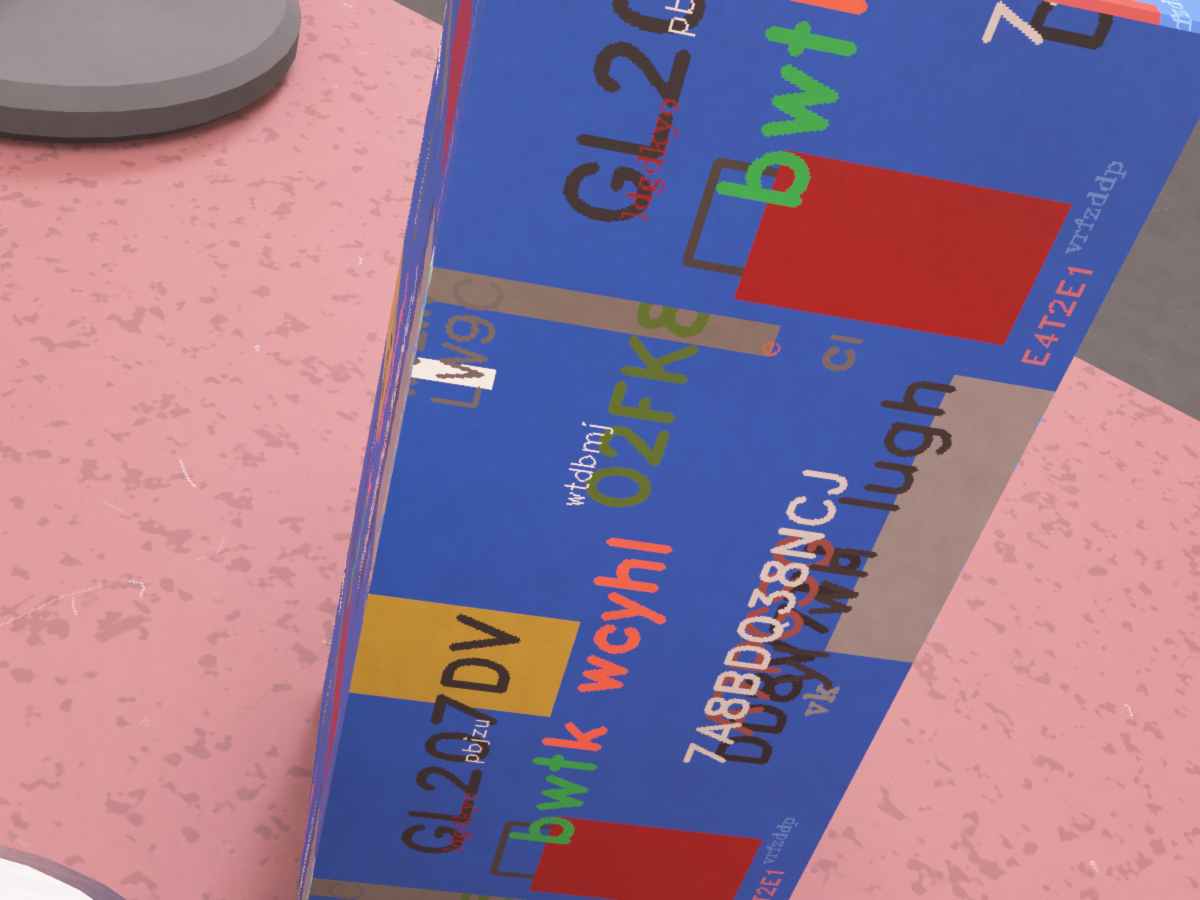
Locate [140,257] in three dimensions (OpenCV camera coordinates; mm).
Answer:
(-118, -50, 417)

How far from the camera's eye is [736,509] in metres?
0.19

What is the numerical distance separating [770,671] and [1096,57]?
0.09 meters

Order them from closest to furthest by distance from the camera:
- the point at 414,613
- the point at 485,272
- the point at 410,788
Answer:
the point at 485,272 → the point at 414,613 → the point at 410,788

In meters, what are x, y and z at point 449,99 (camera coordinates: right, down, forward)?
(-0.017, -0.039, 0.182)

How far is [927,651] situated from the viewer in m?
0.37

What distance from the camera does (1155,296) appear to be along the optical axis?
7.885ft

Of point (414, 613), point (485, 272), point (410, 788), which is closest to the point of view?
point (485, 272)

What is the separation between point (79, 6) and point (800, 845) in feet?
1.16

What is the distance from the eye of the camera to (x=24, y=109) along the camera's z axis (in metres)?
0.43

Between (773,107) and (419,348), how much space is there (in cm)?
4.5

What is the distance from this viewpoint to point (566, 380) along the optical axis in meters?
0.17

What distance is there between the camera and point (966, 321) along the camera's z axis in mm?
172

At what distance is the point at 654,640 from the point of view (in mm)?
202

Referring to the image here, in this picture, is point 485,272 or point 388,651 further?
point 388,651

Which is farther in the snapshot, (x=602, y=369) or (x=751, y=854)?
(x=751, y=854)

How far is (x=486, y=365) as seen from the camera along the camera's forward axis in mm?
173

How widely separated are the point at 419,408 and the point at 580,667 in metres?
0.05

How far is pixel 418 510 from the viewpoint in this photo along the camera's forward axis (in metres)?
0.19

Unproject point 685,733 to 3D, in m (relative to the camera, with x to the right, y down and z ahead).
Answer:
(0.011, 0.038, 0.214)

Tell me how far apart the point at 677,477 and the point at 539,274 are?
0.03 metres

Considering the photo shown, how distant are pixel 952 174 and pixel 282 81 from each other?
37.6 centimetres
